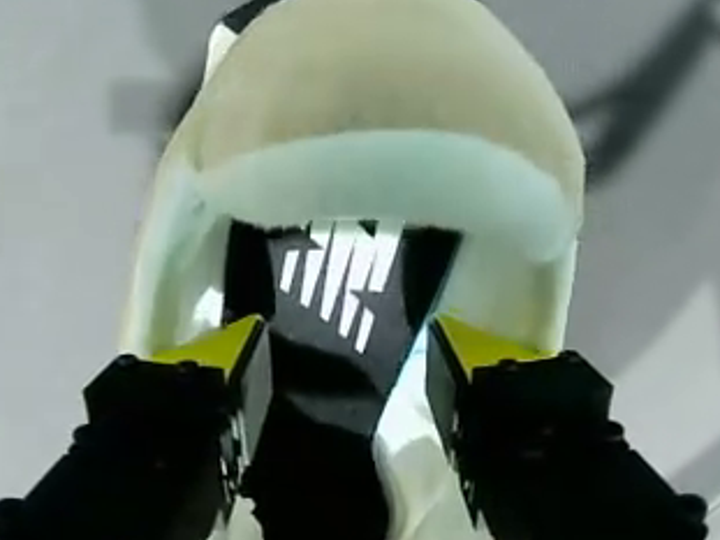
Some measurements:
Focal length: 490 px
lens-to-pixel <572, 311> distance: 19.3 cm
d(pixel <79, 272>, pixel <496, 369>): 15.8 cm
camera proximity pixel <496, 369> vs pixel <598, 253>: Pixel <496, 369>
